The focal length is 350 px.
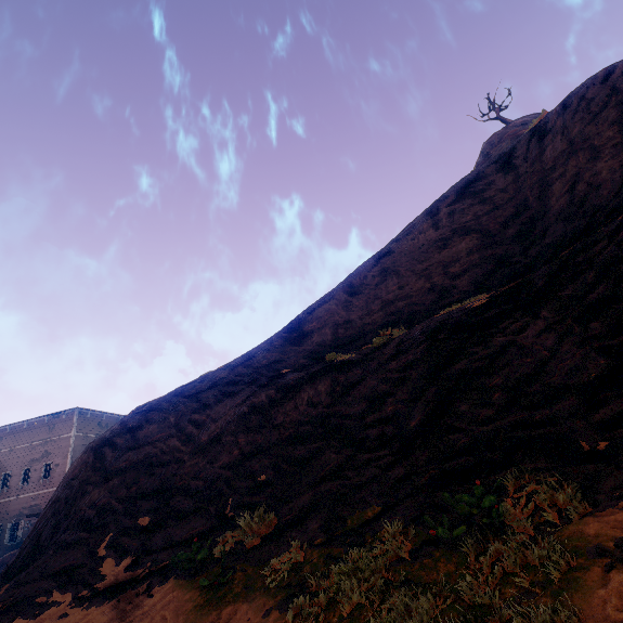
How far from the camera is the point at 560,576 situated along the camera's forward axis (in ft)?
8.86

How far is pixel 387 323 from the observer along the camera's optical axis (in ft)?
41.2

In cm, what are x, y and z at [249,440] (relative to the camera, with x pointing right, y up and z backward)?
(-165, -348, -960)

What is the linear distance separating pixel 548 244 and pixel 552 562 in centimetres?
939

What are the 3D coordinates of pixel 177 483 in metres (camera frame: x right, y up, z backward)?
(-3.49, -4.49, -9.36)

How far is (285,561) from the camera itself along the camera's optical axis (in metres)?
5.33

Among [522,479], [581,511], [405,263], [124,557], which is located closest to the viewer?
[581,511]

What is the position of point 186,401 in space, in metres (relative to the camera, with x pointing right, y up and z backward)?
(-4.59, -3.32, -13.17)

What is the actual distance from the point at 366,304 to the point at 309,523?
9.22 metres

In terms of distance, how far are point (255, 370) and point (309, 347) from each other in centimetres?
221

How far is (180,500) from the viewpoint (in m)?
8.73

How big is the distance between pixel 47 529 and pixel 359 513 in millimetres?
9941

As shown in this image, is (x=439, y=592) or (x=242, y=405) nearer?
(x=439, y=592)

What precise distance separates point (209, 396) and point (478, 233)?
11416 millimetres

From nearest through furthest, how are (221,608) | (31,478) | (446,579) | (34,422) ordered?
(446,579) < (221,608) < (31,478) < (34,422)

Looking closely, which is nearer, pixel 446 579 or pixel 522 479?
pixel 446 579

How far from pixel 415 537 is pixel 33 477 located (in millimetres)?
36654

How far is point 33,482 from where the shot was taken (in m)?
29.6

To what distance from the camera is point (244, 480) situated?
27.6 ft

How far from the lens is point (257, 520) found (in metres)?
6.26

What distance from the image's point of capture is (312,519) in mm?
6092

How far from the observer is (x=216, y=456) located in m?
9.70

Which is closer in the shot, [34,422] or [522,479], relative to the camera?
[522,479]
